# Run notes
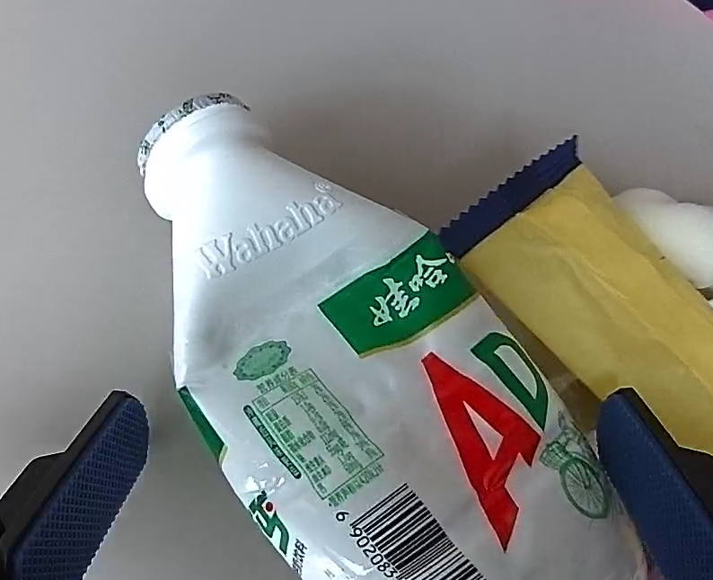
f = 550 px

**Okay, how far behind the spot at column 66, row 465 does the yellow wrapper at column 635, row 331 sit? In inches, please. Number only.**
1.1

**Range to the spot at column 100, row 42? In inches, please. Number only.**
6.7

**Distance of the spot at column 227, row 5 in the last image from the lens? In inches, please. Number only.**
7.6

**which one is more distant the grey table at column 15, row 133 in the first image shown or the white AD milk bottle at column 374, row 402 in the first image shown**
grey table

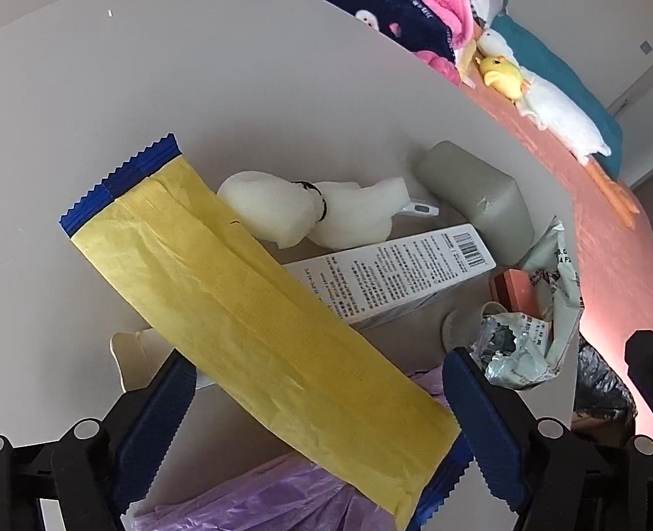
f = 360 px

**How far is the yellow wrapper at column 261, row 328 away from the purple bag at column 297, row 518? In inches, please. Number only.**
2.7

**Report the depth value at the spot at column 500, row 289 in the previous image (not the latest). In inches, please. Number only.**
4.6

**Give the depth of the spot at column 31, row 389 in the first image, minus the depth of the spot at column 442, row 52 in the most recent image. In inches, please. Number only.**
-12.4

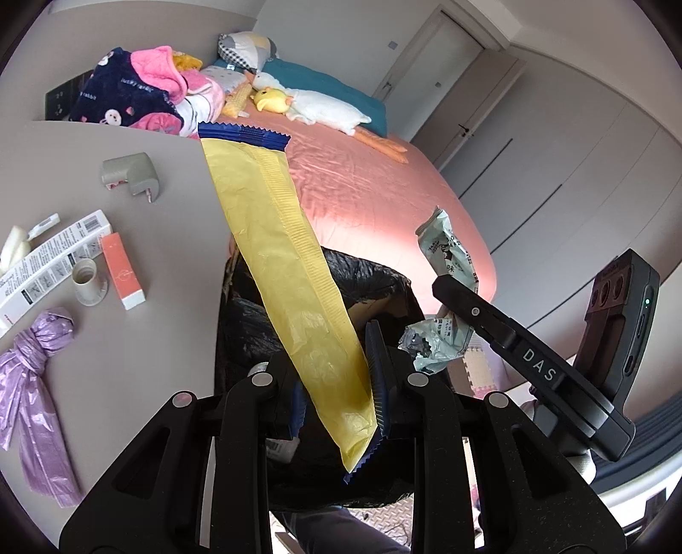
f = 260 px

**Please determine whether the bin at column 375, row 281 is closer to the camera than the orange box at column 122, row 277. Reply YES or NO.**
NO.

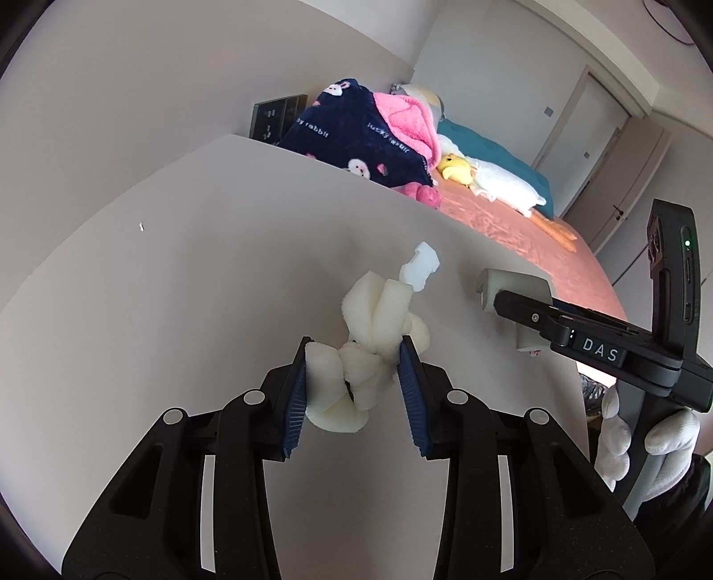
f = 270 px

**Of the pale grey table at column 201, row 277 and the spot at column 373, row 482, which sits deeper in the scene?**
pale grey table at column 201, row 277

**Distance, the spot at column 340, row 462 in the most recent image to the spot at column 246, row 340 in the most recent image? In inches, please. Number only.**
3.3

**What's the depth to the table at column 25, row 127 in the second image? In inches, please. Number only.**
5.0

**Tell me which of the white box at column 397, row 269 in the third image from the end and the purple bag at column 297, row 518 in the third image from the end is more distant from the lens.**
white box

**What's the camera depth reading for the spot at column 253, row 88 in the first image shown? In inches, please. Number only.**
6.8

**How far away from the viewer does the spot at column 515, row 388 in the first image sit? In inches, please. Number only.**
3.9

